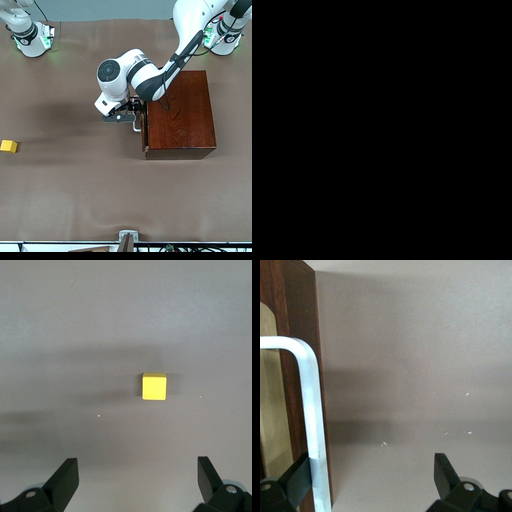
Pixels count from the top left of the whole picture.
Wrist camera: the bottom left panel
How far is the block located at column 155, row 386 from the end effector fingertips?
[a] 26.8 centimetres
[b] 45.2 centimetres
[a]
